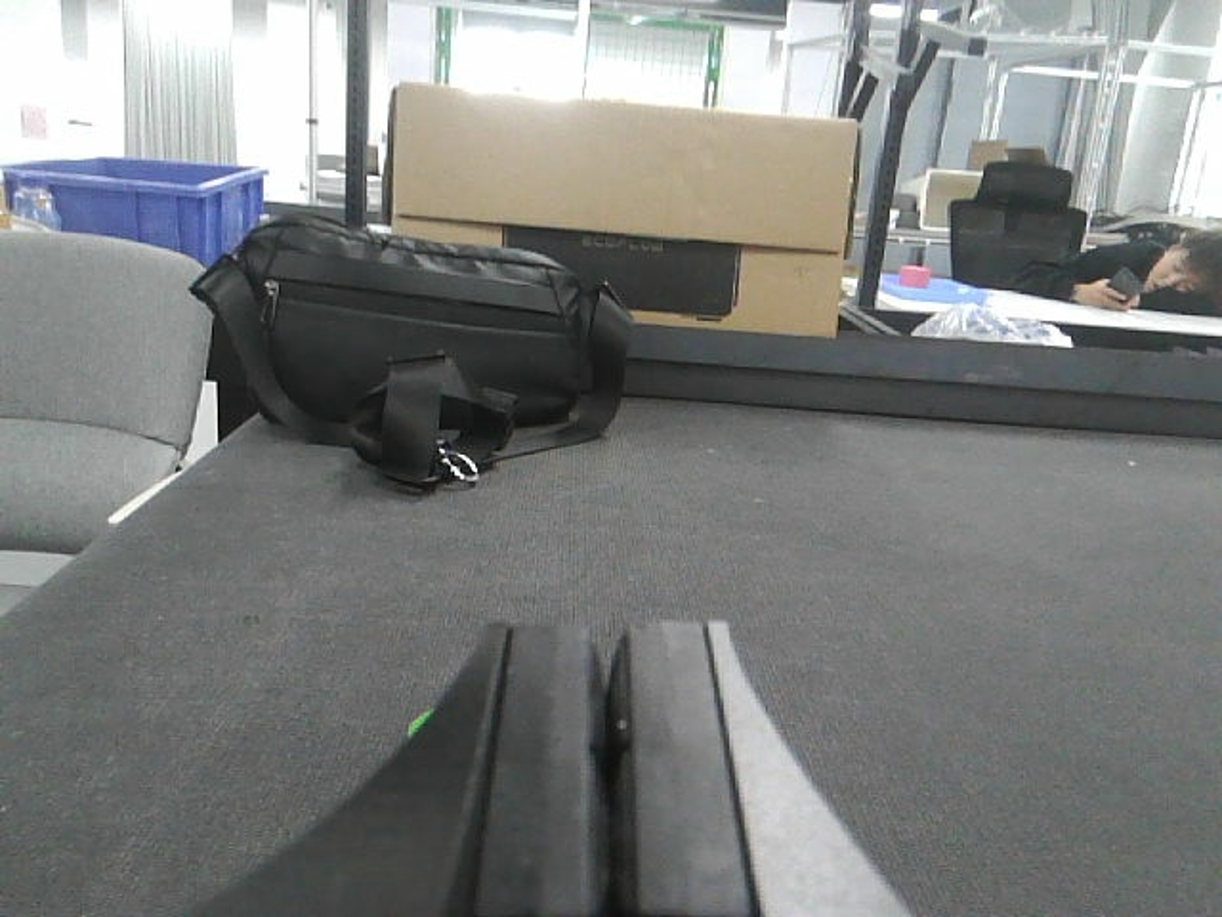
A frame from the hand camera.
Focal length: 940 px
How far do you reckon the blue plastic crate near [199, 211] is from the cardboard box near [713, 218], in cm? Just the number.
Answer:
87.9
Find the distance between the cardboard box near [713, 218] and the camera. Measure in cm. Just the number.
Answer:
91.2
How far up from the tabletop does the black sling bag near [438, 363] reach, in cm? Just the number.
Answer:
15.0
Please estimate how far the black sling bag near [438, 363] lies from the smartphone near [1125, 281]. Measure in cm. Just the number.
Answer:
205.4
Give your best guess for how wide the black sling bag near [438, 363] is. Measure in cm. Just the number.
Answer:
32.4
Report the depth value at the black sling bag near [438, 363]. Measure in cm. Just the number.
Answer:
68.5
